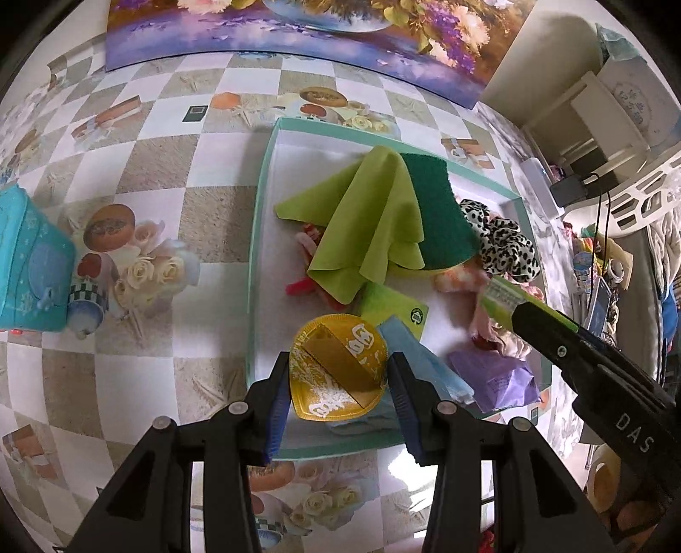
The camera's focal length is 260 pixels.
Which is closer to the camera if you compare pixel (287,194) and pixel (161,235)?
Answer:
Pixel (161,235).
Depth to pixel (313,82), please. Roughly is fine.
Answer:
Around 23 centimetres.
Would you say pixel (436,314) or pixel (136,223) is farther from the camera?
Answer:
Pixel (436,314).
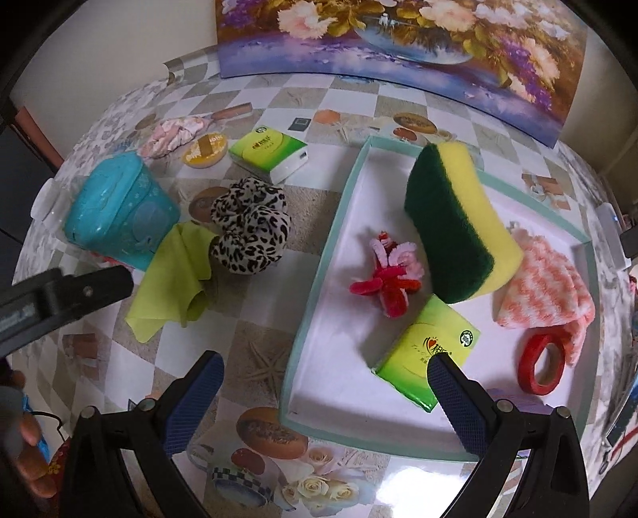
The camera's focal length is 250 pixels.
Depth to pixel (257,250), please. Roughly is fine.
Answer:
Around 15 centimetres.
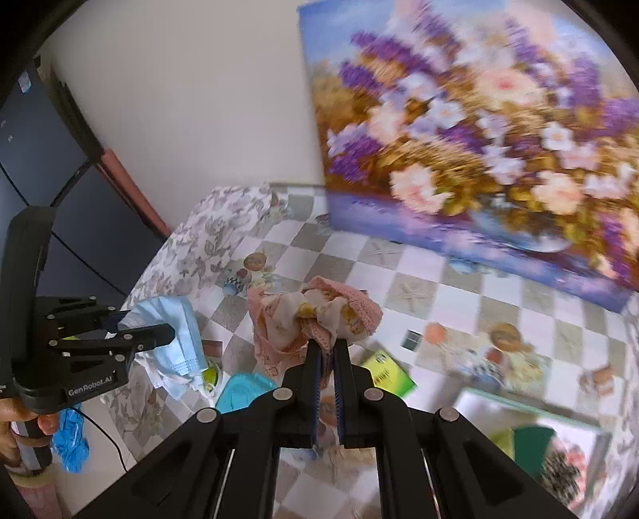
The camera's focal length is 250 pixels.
Depth to pixel (387,350), please. Roughly is fine.
Answer:
Around 30 centimetres.
